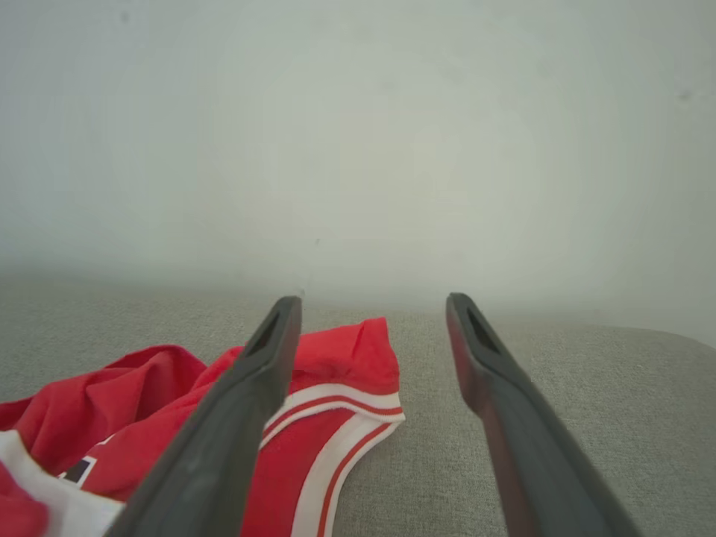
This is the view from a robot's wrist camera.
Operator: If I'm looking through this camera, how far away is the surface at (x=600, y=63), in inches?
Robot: about 12.9 in
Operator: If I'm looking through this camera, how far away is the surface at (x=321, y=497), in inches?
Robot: about 7.8 in
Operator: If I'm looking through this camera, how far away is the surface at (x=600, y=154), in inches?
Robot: about 14.7 in
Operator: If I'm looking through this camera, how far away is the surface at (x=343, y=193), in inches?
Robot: about 16.6 in
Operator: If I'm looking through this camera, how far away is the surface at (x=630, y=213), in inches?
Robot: about 15.9 in
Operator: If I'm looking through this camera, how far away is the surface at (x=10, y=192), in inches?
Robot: about 17.6 in
